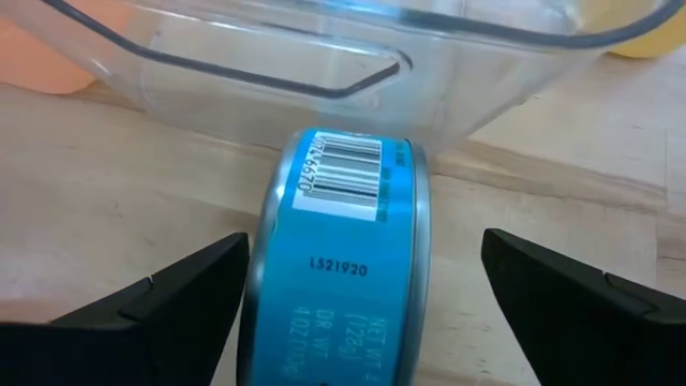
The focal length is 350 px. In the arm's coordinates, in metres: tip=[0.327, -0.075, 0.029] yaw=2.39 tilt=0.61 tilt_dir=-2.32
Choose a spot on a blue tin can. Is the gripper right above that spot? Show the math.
Blue tin can: at (343, 257)
Going straight down, the gripper lands at: (373, 249)
Gap right in the picture ≈ -0.010 m
Gap up in the picture ≈ -0.005 m
Picture right, in the arm's axes = (cos(yaw), sin(yaw)) = (cos(2.39), sin(2.39)) = (-0.731, 0.683)
Picture up, in the arm's axes = (-sin(yaw), cos(yaw)) = (-0.683, -0.731)
Move = gap right × picture right + gap up × picture up = -0.010 × (-0.731, 0.683) + (-0.005) × (-0.683, -0.731) = (0.011, -0.003) m
Goal = tip + move = (0.327, -0.075) + (0.011, -0.003) = (0.338, -0.078) m
Distance to move = √(0.011² + (-0.003)²) = 0.011 m
Lined up (within 0.02 m)? 0.011 < 0.02, so yes
